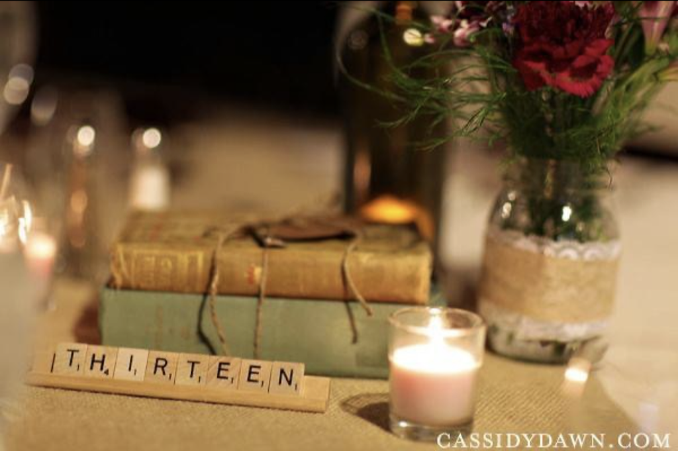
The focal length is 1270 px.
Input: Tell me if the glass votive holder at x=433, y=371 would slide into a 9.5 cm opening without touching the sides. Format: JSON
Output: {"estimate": true}
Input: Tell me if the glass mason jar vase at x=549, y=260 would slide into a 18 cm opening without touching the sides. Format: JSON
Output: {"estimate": true}
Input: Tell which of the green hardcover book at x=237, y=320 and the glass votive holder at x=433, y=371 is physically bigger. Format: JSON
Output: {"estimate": "green hardcover book"}
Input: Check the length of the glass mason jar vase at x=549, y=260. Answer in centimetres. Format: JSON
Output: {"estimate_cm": 12.8}
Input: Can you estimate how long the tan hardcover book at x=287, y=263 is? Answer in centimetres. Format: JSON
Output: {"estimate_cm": 19.1}
